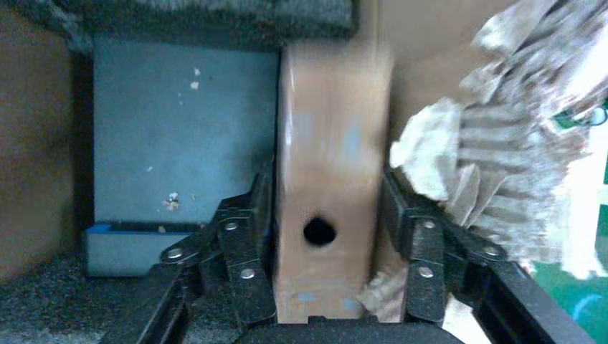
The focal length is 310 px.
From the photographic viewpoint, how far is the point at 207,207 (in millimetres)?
250

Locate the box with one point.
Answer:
[331,179]
